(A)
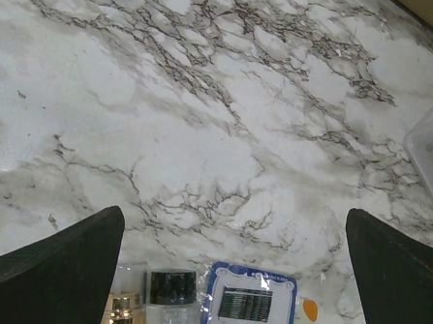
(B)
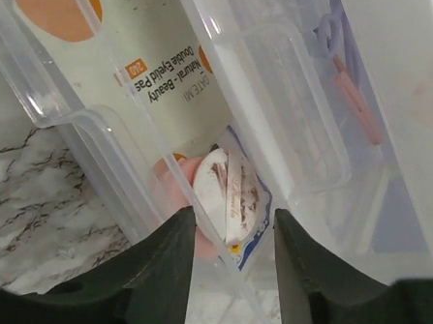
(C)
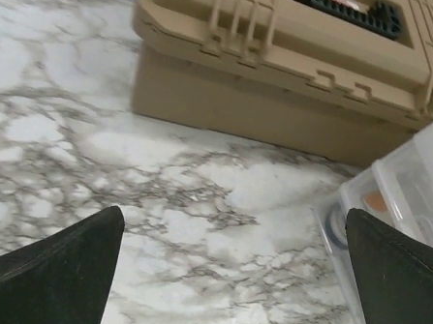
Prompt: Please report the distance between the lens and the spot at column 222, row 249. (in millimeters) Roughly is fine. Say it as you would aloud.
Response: Four hundred sixty-five millimetres.

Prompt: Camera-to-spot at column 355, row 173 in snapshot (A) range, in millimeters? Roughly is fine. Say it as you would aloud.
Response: Three hundred sixty-one millimetres.

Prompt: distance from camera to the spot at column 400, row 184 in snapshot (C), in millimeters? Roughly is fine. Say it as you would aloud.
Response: Three hundred ninety-eight millimetres.

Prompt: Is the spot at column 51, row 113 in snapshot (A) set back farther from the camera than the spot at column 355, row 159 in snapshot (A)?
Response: No.

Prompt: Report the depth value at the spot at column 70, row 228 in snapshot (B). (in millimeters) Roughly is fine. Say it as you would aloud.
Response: Two hundred forty-seven millimetres.

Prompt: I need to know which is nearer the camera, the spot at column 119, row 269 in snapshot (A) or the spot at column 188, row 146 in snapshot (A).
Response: The spot at column 119, row 269 in snapshot (A).

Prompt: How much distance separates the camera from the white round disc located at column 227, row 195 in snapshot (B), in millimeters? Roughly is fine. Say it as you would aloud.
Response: Two hundred sixteen millimetres.

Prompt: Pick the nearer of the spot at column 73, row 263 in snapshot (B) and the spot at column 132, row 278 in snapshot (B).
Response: The spot at column 132, row 278 in snapshot (B).

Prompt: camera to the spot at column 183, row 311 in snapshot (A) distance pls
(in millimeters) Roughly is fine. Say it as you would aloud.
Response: Two hundred forty-one millimetres.

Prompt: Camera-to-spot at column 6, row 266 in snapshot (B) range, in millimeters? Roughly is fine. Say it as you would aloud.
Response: Two hundred sixteen millimetres.

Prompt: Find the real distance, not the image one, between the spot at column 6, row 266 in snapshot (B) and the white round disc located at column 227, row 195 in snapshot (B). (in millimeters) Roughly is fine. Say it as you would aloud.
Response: One hundred twenty-six millimetres.

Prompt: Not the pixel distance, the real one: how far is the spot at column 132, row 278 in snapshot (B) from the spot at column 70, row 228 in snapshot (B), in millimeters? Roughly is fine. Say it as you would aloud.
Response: One hundred eighty-two millimetres.

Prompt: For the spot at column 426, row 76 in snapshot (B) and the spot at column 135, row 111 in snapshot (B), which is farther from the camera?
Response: The spot at column 135, row 111 in snapshot (B).

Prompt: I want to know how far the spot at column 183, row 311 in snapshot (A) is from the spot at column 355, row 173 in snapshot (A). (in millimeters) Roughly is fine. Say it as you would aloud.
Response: Two hundred fourteen millimetres.

